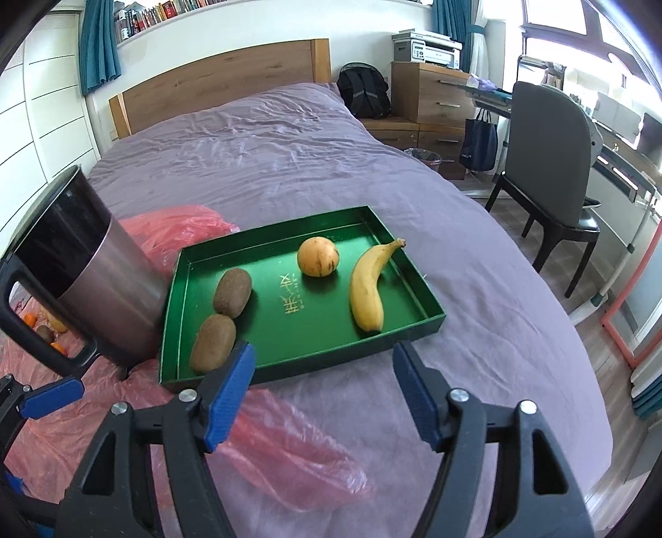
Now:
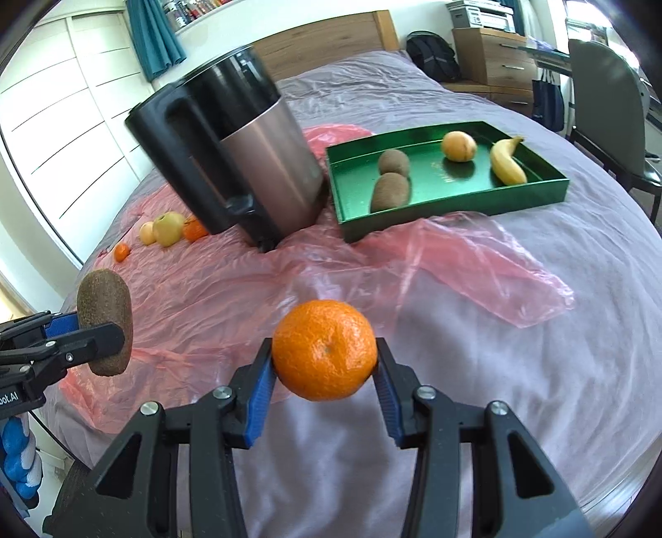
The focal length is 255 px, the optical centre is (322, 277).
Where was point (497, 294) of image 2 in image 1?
[285, 482]
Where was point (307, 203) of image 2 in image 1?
[148, 336]
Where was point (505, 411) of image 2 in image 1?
on the gripper
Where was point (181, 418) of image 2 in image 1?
on the gripper
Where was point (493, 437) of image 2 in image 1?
on the gripper
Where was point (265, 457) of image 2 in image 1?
out of view
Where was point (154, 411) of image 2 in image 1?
on the gripper
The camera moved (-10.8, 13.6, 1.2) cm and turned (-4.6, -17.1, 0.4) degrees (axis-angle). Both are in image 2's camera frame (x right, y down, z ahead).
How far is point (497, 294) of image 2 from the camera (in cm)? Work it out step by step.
Same point in image 1: (285, 482)
Lens distortion: too large to triangulate
Depth by eye ≈ 15.1 cm
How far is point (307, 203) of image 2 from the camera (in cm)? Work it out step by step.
Same point in image 1: (148, 336)
Lens distortion: too large to triangulate
Depth by eye ≈ 28.9 cm
